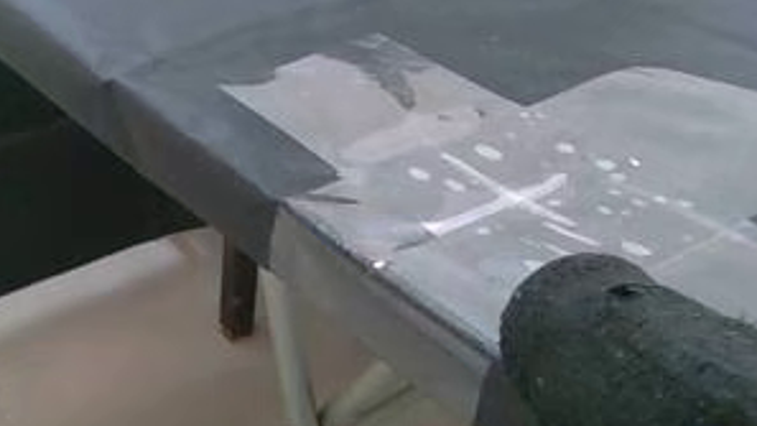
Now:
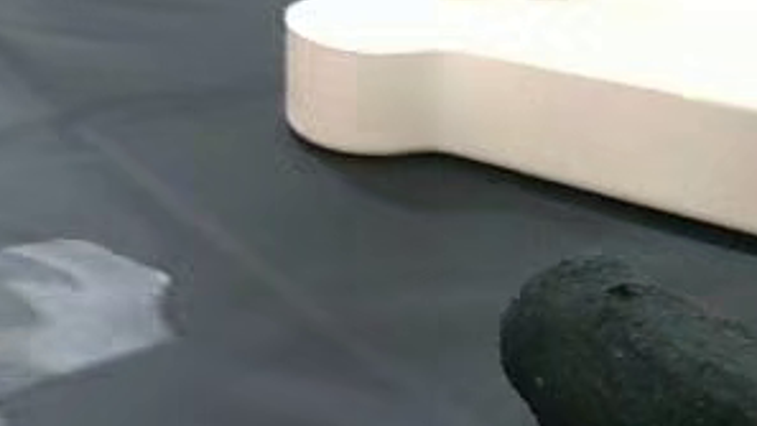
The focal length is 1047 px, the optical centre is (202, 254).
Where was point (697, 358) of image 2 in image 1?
on the gripper
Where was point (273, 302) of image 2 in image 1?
out of view
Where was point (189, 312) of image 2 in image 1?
out of view
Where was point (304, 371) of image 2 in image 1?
out of view
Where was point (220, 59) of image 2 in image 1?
out of view
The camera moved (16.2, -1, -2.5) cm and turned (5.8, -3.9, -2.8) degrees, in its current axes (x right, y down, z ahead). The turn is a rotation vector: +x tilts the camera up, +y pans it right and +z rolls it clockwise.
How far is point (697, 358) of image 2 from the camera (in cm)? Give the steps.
In image 1: it moves with the camera, so can't triangulate
Depth by eye ≈ 7.8 cm
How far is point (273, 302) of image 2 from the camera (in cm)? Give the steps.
In image 1: out of view, so can't triangulate
Depth by eye ≈ 25.1 cm
